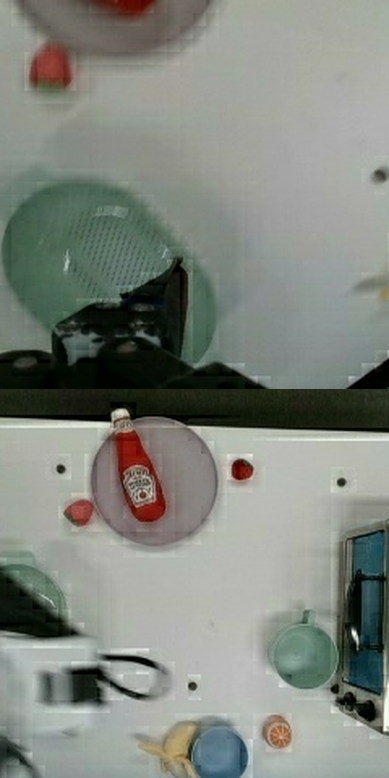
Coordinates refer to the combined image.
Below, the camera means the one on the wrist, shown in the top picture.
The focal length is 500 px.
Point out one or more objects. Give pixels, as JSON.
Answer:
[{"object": "strainer", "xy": [99, 263]}]

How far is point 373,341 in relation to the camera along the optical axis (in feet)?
1.749

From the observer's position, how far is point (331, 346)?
532 millimetres

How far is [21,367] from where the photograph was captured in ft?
0.301

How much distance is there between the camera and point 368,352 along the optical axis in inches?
21.01

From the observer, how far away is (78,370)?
0.331 ft

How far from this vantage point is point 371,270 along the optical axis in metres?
0.530
